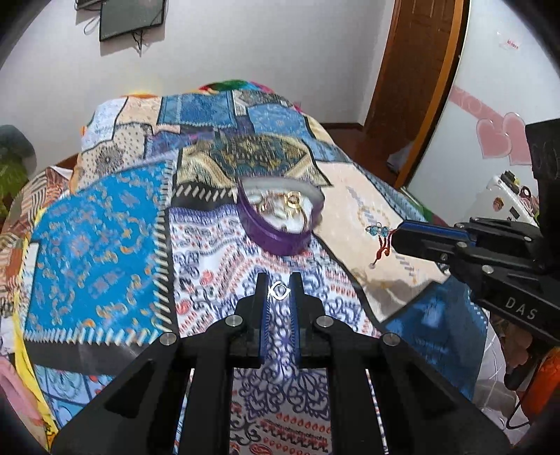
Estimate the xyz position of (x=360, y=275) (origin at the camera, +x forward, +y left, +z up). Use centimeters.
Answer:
(19.2, -7.7, -4.8)

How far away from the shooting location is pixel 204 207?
0.810 feet

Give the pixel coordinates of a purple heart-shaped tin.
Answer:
(277, 242)

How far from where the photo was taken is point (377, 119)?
5.873ft

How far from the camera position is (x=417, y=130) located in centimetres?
141.7

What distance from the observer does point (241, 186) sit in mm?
228

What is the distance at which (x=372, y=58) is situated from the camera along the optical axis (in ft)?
4.844

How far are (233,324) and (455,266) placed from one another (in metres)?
0.117

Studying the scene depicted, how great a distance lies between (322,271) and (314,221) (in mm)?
67

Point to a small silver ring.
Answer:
(278, 291)

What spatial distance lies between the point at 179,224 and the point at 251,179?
0.318ft

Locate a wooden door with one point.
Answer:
[419, 70]

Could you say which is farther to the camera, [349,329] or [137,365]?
[349,329]

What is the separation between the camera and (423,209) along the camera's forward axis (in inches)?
14.49

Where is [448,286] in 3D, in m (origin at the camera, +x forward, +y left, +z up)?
(0.167, -0.176, -0.063)

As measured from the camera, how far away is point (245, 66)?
1.168m

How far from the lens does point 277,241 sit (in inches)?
7.98

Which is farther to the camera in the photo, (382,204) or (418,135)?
(418,135)

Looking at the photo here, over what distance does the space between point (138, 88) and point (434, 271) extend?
1575mm

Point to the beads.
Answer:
(377, 231)
